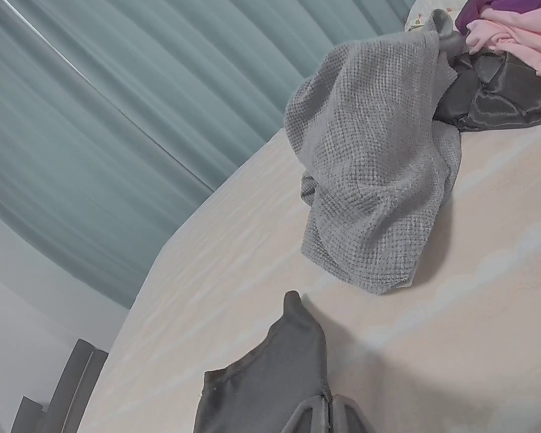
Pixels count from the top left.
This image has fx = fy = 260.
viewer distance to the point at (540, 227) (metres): 0.10
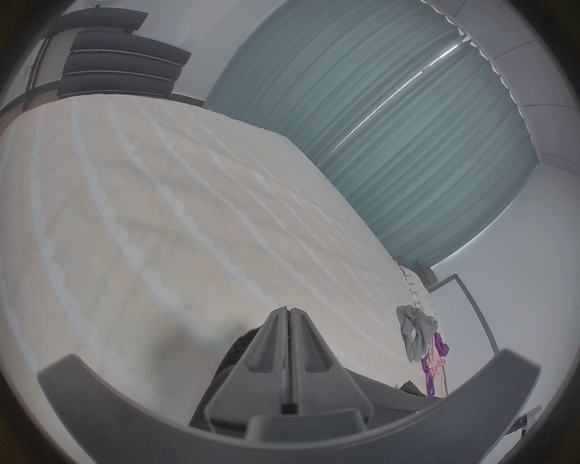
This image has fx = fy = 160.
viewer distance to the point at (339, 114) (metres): 1.23
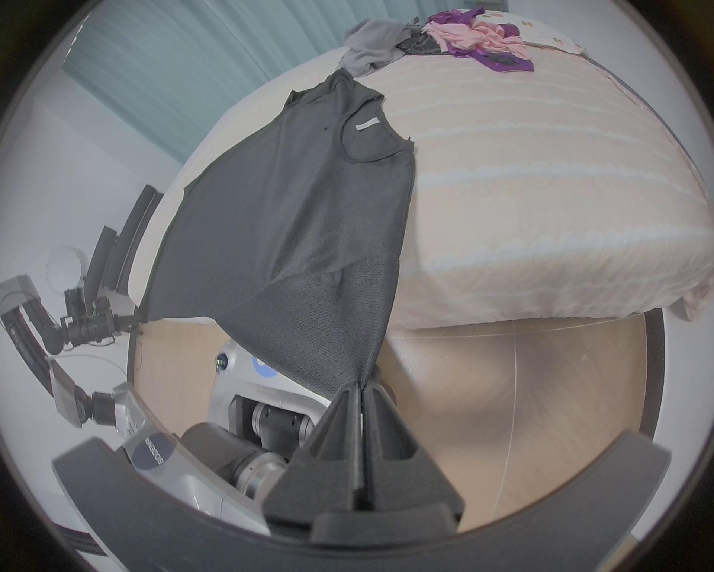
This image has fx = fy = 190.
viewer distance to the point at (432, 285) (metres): 0.17
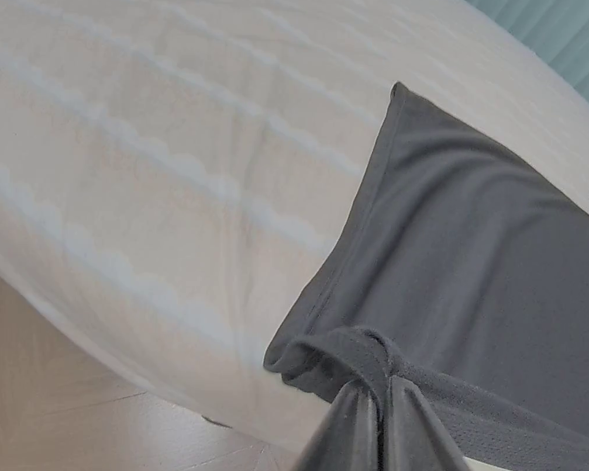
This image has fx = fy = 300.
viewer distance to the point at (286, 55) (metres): 0.29
